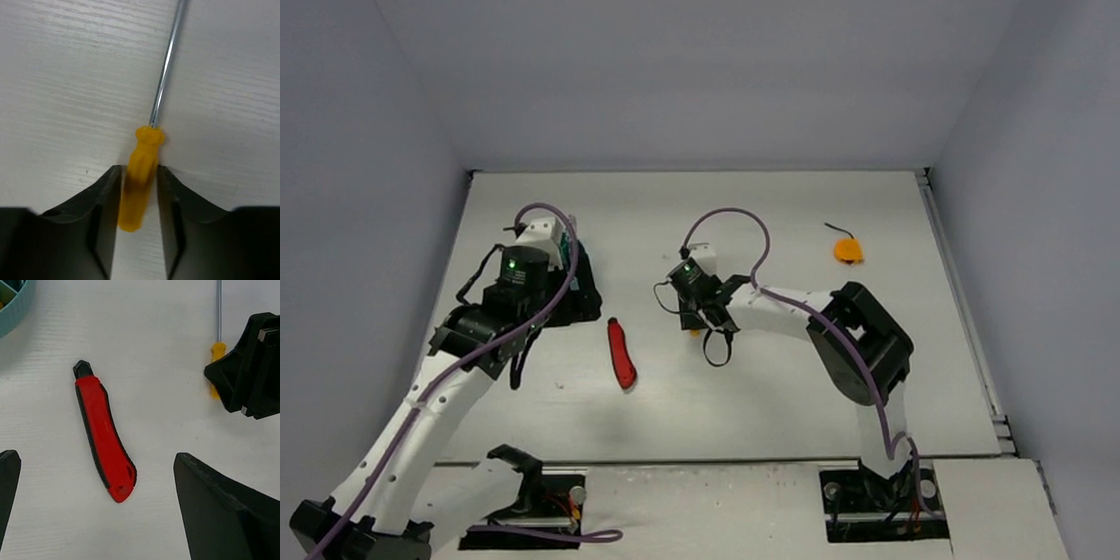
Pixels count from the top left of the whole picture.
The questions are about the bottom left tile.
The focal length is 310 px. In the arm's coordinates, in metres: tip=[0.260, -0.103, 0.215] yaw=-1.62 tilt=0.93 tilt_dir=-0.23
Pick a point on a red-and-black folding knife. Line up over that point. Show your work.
Red-and-black folding knife: pixel (104, 432)
Where the gripper would land: (59, 441)
Offset right in the image ~ 0.047 m
Offset up in the image ~ 0.011 m
Image right, in the arm's axes = (cos(yaw), sin(yaw)) = (cos(-1.62), sin(-1.62)) = (-0.049, -0.999)
Image up, in the arm's axes = (-sin(yaw), cos(yaw)) = (0.999, -0.049)
Move = offset right * image right + offset up * image up = 0.047 * (-0.049, -0.999) + 0.011 * (0.999, -0.049) = (0.009, -0.047) m
Target = tip + move = (0.260, -0.103) + (0.009, -0.047) = (0.269, -0.150) m
Distance to move = sqrt(0.009**2 + (-0.047)**2) = 0.048 m
Lined up before the move (within 0.02 m)? 0.048 >= 0.02, so no
